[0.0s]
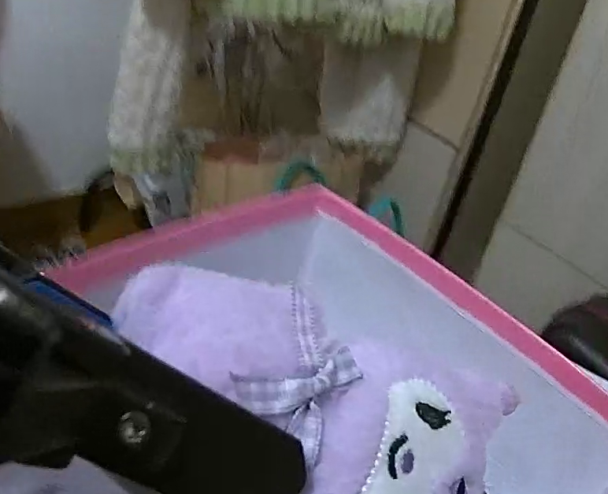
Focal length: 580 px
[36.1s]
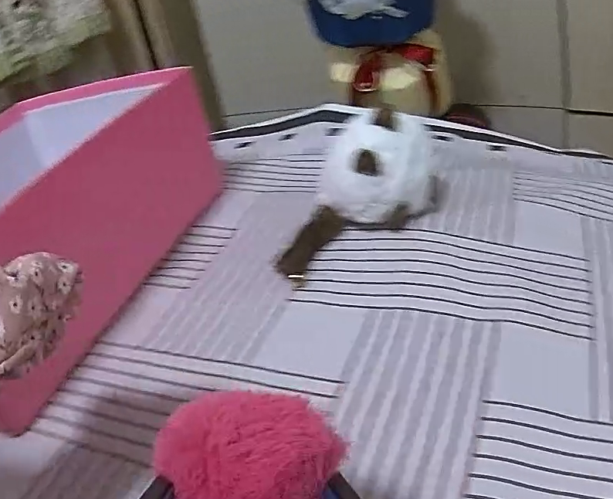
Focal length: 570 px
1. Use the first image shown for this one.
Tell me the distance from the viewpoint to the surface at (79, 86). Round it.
Approximately 140cm.
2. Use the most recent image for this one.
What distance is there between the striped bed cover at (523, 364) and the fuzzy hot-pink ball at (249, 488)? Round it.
Close to 19cm.
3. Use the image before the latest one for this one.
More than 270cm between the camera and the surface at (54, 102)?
No
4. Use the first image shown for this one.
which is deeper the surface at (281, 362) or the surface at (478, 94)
The surface at (478, 94) is further.
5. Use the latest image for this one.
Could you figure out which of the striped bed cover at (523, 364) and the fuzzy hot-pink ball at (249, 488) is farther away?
The striped bed cover lies farther out.
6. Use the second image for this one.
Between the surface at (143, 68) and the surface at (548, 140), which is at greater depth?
The surface at (143, 68).
